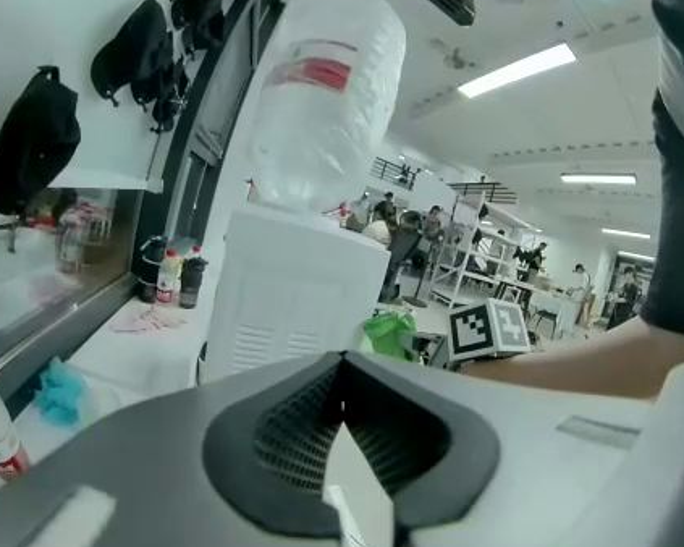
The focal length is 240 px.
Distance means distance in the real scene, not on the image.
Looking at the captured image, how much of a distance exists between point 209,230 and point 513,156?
4.696 meters

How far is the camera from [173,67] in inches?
19.45

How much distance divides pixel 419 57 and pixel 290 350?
3136mm

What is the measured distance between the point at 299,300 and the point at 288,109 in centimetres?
30.7

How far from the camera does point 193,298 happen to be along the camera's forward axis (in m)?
0.878

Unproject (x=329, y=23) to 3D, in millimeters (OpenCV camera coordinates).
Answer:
(-23, -440, 298)

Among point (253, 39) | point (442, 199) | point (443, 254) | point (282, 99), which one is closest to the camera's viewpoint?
point (282, 99)

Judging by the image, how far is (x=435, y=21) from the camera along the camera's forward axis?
143.2cm

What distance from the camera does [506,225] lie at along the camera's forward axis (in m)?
3.991

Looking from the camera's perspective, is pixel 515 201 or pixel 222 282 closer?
pixel 222 282

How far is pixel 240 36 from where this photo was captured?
0.896 m

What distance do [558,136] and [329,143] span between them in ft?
13.119

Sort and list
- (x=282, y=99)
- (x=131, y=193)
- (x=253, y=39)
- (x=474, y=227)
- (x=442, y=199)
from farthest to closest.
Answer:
1. (x=442, y=199)
2. (x=474, y=227)
3. (x=253, y=39)
4. (x=131, y=193)
5. (x=282, y=99)

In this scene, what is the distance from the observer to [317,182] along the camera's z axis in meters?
0.377

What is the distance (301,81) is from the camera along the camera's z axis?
320 millimetres

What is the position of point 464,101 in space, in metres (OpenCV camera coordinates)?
(1.637, -2.197, 2.496)

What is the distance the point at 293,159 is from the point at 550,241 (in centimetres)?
604.3

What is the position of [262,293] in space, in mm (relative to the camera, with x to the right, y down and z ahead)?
(-120, 32, 365)

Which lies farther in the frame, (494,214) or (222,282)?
(494,214)

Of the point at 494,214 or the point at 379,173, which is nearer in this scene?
the point at 494,214

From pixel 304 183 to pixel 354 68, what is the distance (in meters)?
0.220

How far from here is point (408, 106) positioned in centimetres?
317.2

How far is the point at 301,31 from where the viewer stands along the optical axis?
0.312m
